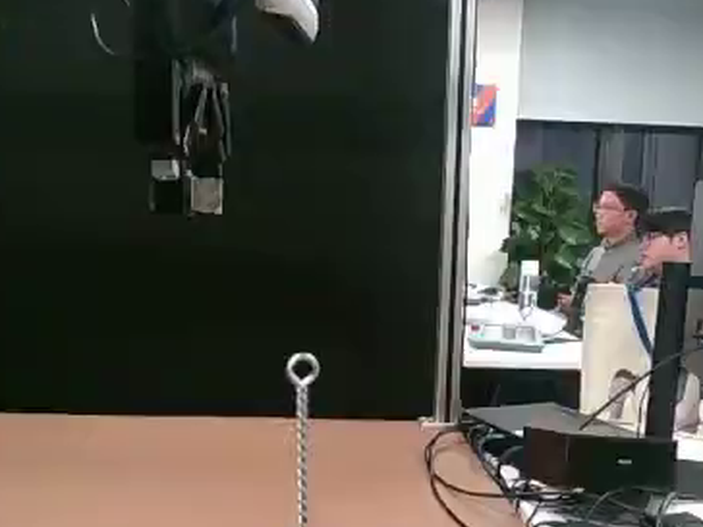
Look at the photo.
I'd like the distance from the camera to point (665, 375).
1.12 meters

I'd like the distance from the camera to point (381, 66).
1.29 meters

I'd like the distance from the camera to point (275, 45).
1.28 meters

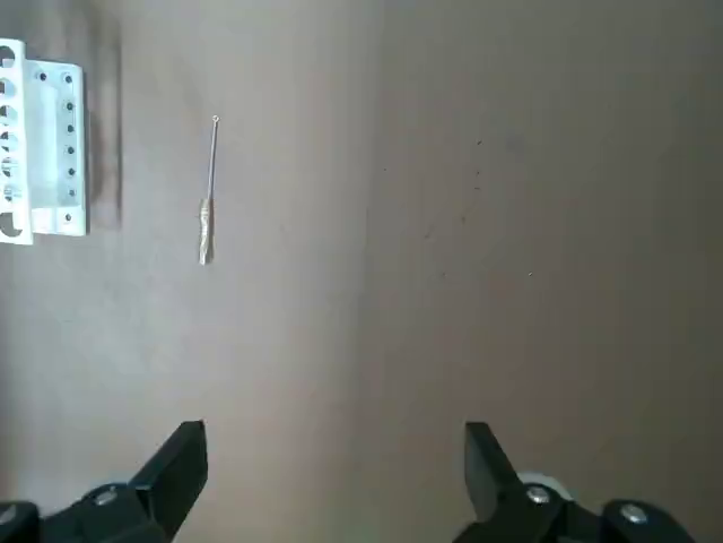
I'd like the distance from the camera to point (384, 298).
0.59 meters

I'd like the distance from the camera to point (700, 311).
0.57 meters

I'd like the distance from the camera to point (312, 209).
0.58 meters

